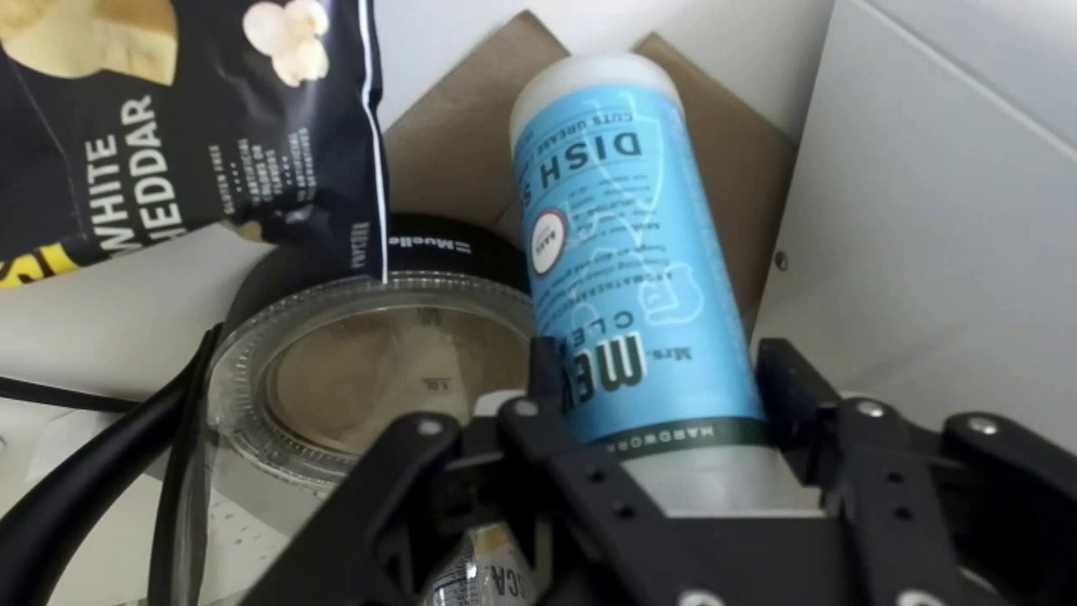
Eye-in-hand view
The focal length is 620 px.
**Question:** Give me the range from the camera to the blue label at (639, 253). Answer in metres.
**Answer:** 0.158

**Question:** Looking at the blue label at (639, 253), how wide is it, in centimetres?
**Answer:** 5.3

